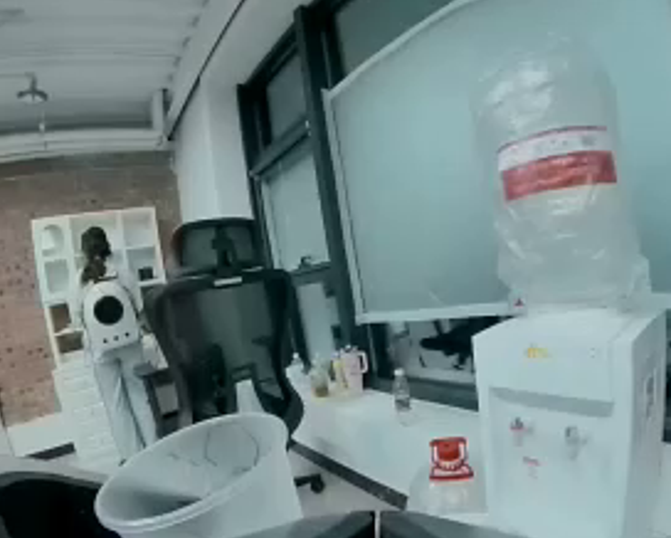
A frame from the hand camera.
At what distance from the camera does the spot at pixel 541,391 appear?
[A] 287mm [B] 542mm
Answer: [B]
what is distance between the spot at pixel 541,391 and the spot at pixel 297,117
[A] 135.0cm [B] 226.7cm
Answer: [B]
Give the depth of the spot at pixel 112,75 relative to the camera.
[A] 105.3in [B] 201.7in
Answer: [A]
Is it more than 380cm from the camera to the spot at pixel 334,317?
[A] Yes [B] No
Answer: [B]
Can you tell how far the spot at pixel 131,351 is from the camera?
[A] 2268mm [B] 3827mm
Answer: [A]
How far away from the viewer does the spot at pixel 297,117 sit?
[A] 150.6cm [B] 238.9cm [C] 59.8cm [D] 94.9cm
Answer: [B]
